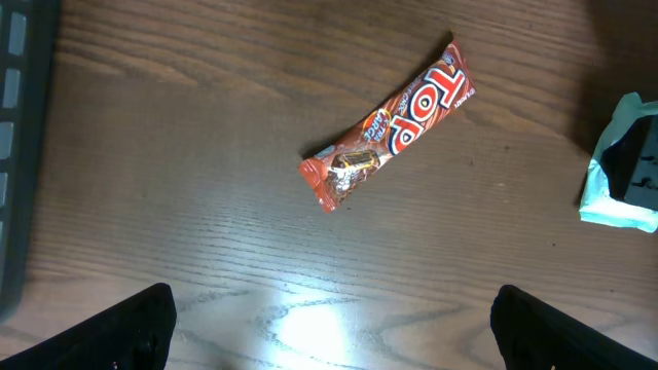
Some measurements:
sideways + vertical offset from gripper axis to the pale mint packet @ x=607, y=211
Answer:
Right by 27 cm / down by 9 cm.
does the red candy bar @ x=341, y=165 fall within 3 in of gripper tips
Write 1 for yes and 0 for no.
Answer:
0
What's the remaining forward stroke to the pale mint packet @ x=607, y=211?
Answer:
21 cm.
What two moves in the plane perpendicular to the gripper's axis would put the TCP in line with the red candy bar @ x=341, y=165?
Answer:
Right by 1 cm / down by 4 cm.
